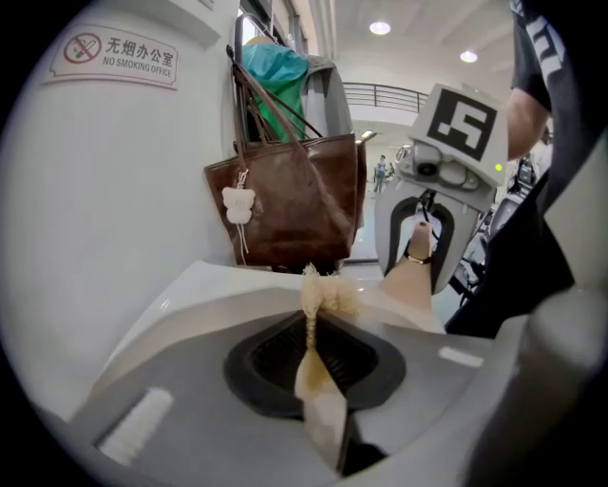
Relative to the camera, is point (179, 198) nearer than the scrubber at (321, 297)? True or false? False
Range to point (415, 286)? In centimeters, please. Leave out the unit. 12.0
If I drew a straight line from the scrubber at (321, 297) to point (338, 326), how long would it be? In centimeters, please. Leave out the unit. 3.6
